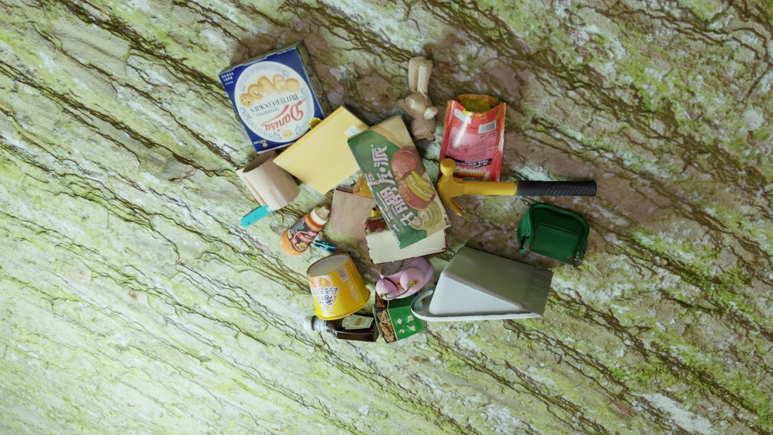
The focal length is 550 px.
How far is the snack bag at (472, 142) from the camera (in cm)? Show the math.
Opposite edges: (472, 94), (472, 180)
Actual size across the line of sight ≈ 16.6 cm
Apparent size = 180 − 94 = 86 px
Distance = focal length × actual size ÷ apparent size = 550 × 16.6 ÷ 86 = 106.2 cm
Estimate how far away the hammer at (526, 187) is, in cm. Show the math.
Opposite edges: (439, 169), (596, 193)
Actual size across the line of sight ≈ 30.7 cm
Apparent size = √((596 − 439)² + (193 − 169)²) = 159 px
Distance = focal length × actual size ÷ apparent size = 550 × 30.7 ÷ 159 = 106.2 cm
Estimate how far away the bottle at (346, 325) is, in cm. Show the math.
Opposite edges: (305, 323), (377, 329)
Actual size across the line of sight ≈ 18.1 cm
Apparent size = √((377 − 305)² + (329 − 323)²) = 72 px
Distance = focal length × actual size ÷ apparent size = 550 × 18.1 ÷ 72 = 138.3 cm
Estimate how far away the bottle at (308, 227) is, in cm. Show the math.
Opposite edges: (282, 249), (330, 210)
Actual size across the line of sight ≈ 14.0 cm
Apparent size = √((330 − 282)² + (249 − 210)²) = 62 px
Distance = focal length × actual size ÷ apparent size = 550 × 14.0 ÷ 62 = 124.2 cm
